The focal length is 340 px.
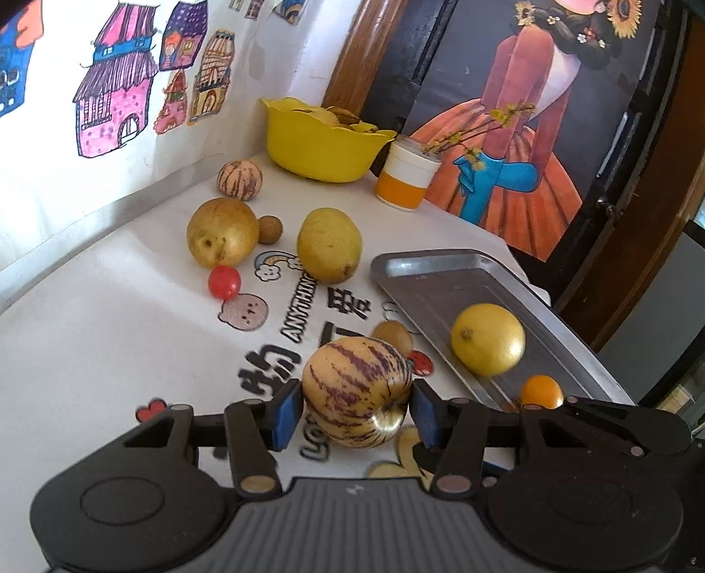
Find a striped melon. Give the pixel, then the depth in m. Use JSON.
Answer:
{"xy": [356, 391], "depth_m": 0.120}

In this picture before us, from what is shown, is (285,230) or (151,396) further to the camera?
(285,230)

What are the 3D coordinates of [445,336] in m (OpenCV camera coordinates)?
(0.076, 0.041, 0.264)

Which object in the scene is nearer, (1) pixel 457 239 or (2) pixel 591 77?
(1) pixel 457 239

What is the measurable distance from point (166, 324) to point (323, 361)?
0.11 meters

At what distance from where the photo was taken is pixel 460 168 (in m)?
0.80

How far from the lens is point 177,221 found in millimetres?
263

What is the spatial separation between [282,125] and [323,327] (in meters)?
0.32

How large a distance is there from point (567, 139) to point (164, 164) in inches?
37.27

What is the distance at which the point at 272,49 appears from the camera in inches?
14.82

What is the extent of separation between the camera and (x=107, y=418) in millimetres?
113

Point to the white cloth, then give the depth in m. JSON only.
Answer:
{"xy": [106, 337], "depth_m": 0.146}

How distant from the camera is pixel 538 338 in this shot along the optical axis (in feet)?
1.03

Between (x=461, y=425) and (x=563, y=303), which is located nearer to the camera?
(x=461, y=425)

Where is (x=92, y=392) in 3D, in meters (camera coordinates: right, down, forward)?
(-0.126, 0.049, 0.118)

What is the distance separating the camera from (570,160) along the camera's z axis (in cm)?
75.3

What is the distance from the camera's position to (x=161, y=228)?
24.5 centimetres

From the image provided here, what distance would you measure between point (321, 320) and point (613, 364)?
85.0 cm

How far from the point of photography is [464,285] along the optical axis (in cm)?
34.9
